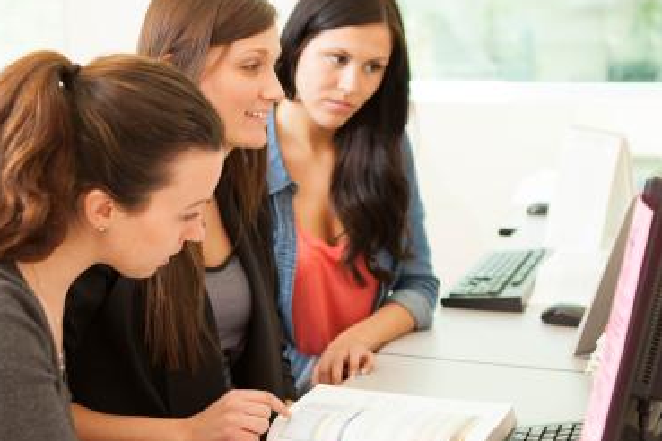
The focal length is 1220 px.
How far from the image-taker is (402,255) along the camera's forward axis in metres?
2.30

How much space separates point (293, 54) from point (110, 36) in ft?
8.46

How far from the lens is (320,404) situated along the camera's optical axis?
1663 millimetres

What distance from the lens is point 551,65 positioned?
14.3ft

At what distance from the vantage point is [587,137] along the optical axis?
2.74 metres

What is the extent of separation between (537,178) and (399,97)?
1498 millimetres

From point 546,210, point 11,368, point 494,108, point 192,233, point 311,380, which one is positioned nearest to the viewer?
point 11,368

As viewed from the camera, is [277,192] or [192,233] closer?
[192,233]

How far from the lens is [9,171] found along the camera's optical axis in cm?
122

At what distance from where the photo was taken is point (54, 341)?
4.19 feet

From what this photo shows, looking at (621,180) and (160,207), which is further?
(621,180)

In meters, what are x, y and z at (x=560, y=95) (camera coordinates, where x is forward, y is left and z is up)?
(4.26, -0.80, 0.43)

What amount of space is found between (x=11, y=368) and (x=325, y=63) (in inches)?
46.6

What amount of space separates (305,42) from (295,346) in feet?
1.85

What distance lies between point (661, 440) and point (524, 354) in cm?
76

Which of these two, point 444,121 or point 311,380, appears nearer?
point 311,380

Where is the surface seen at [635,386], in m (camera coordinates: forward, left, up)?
(1.14, -0.28, -0.15)

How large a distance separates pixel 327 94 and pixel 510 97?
88.5 inches

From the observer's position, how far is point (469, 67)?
448cm

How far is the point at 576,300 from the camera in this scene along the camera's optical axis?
2373mm

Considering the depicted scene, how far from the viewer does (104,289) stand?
1.61 metres

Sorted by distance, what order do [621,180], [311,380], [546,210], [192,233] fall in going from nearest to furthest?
[192,233] → [311,380] → [621,180] → [546,210]

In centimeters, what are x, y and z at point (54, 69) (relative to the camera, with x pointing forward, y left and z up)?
(127, 29, 16)
